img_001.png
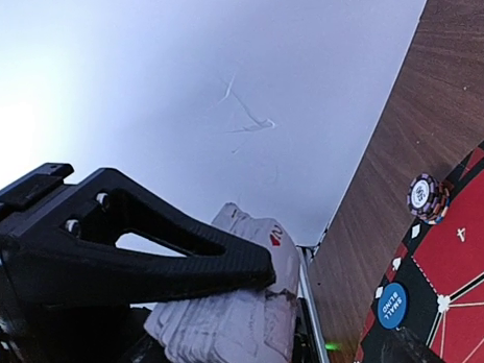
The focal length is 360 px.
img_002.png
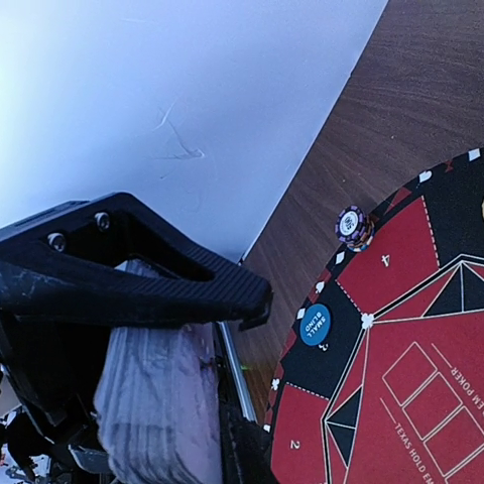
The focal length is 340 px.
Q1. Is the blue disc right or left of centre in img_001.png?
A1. right

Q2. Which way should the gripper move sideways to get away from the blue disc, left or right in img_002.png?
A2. left

